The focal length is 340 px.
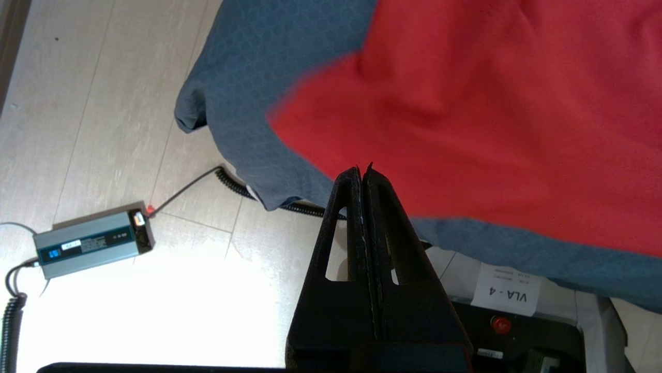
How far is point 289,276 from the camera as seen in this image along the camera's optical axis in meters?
0.799

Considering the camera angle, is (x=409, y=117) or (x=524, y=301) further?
(x=524, y=301)

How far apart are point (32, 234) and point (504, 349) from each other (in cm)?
103.8

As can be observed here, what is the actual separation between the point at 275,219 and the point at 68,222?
19.46 inches

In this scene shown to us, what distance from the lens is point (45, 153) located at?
30.85 inches

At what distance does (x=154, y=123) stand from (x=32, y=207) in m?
0.357

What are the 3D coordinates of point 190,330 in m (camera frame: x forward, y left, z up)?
(0.797, 0.338, -0.331)

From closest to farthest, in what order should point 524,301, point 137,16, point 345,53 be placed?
1. point 345,53
2. point 524,301
3. point 137,16

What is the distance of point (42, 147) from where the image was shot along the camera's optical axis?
2.569ft

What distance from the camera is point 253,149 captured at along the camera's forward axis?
0.250 meters

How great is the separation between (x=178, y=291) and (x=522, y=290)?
0.719 metres

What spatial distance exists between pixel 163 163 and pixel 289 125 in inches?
26.64

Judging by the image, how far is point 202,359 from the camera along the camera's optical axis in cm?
80.4

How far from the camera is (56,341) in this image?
796mm

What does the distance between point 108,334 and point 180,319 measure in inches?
7.00

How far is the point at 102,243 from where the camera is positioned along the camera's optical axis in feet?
2.436

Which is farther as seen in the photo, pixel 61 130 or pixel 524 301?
pixel 61 130

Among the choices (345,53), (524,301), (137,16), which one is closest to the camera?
(345,53)

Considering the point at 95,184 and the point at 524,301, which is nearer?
the point at 524,301

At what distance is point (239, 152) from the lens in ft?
0.871

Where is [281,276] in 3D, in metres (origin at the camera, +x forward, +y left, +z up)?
(0.798, 0.122, -0.200)

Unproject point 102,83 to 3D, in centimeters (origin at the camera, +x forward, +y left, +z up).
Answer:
(77.5, 53.7, 25.3)

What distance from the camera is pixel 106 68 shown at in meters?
0.773
